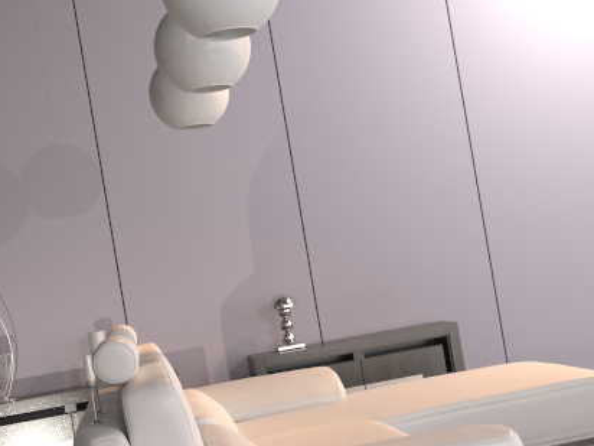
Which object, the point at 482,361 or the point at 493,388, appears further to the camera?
the point at 482,361

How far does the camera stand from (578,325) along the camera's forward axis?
23.2ft

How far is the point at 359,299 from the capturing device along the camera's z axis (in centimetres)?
691

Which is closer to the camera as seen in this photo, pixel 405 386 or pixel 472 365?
pixel 405 386

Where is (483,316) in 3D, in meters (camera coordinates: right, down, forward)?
(1.03, 0.52, 7.00)

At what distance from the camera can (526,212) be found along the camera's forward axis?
7.06m

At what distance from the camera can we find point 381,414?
176 inches

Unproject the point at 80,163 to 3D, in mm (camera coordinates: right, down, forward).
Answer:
(-1127, -307, 6771)

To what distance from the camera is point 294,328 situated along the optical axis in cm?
686

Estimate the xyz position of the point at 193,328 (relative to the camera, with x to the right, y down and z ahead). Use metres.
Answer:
(-0.54, 0.56, 6.79)

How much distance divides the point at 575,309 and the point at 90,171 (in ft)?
9.06

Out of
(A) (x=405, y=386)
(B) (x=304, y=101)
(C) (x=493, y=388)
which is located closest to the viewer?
(C) (x=493, y=388)

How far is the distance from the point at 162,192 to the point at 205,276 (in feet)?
1.63

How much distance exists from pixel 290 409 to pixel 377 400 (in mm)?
398

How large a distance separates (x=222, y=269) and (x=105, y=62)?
1.24 m

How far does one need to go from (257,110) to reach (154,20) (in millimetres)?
713

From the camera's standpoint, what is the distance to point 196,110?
16.0ft

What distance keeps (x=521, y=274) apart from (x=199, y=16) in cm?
422

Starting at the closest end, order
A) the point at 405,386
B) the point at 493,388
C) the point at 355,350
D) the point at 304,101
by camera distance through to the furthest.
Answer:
the point at 493,388 < the point at 405,386 < the point at 355,350 < the point at 304,101

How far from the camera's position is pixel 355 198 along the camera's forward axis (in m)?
6.94

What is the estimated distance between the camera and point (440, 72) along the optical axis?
7.05m

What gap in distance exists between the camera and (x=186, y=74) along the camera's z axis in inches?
158

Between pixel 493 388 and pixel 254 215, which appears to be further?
pixel 254 215
